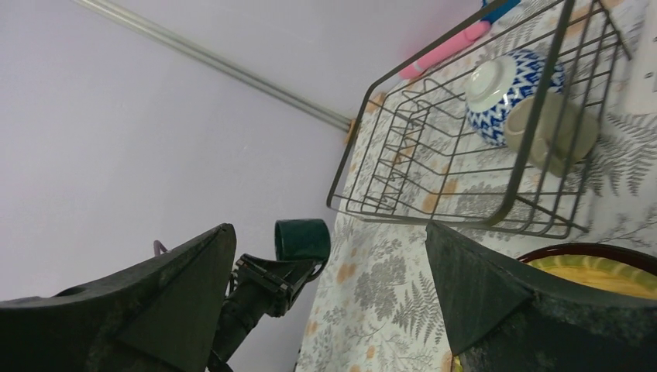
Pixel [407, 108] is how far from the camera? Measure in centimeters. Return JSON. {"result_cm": 73.0}
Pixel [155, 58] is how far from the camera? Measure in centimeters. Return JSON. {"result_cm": 87.0}
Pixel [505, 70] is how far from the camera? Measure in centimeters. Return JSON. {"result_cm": 36.0}
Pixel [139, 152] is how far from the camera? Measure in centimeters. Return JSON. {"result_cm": 80.6}
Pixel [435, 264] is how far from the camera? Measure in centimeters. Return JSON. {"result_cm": 13.6}
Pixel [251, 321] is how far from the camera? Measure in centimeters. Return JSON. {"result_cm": 46.1}
